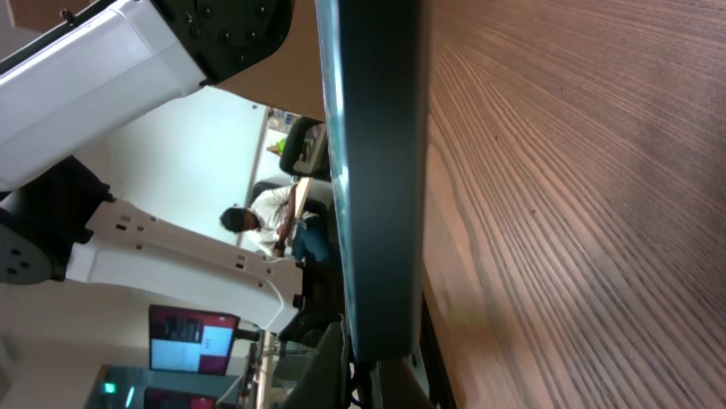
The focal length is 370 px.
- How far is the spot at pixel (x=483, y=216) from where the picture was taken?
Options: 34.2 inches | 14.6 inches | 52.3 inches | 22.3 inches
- 14.6 inches
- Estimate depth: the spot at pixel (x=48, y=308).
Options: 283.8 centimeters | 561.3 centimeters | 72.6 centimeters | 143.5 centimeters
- 283.8 centimeters
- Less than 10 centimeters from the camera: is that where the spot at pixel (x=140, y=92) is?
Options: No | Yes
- No
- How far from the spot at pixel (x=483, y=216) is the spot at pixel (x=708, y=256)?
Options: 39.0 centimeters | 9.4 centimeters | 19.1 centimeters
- 19.1 centimeters
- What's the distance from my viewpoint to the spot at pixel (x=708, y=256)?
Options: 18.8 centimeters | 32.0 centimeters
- 18.8 centimeters
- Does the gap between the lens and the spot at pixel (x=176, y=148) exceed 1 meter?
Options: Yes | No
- Yes
